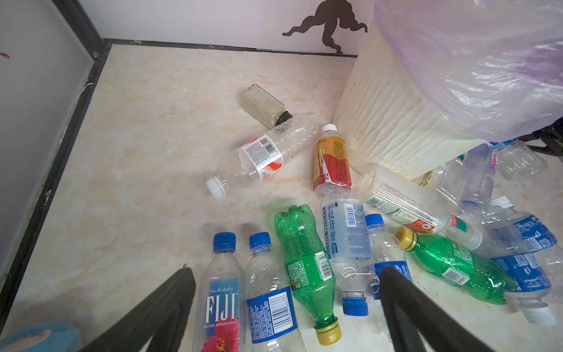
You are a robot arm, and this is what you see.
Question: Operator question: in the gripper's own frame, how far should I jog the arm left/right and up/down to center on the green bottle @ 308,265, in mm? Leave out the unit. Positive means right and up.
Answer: [+30, -126]

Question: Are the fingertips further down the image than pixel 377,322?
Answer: no

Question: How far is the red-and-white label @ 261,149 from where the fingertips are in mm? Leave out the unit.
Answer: 232

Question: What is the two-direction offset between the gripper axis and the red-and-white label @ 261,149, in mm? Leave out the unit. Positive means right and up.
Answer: [-36, -26]

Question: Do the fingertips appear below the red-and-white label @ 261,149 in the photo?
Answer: yes

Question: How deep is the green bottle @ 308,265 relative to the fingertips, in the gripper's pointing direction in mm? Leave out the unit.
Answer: 108

